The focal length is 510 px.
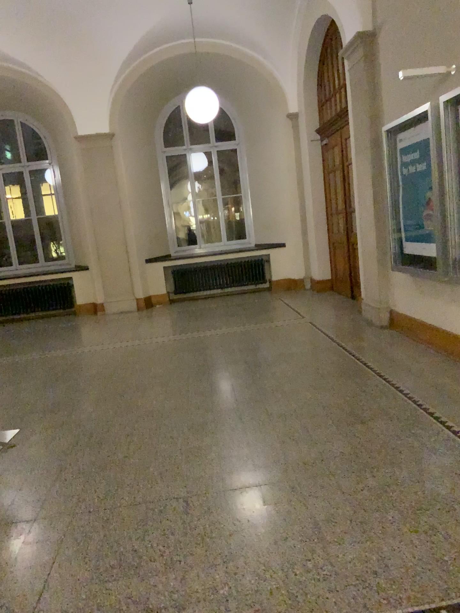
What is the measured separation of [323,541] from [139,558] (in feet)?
2.65

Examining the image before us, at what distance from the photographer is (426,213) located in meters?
4.61

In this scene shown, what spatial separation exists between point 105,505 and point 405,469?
1.60 meters

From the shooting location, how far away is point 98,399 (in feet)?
14.6

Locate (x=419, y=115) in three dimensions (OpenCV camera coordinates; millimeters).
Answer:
(1641, -1595, 4398)

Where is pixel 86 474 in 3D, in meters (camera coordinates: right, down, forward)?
(-0.86, 1.05, 3.08)

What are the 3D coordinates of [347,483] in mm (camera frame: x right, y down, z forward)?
(615, 955, 2646)

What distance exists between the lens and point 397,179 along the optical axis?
4969 millimetres

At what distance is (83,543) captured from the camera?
239cm

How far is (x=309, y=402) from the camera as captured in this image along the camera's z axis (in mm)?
3854

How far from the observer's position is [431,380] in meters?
4.03

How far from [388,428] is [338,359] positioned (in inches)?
64.9

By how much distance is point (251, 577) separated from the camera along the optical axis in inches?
80.2

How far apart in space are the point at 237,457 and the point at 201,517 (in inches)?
24.9

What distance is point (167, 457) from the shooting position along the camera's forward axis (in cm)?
319

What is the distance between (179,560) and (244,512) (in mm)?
425

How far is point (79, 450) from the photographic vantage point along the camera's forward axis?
344cm

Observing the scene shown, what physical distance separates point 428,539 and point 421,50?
3954 millimetres
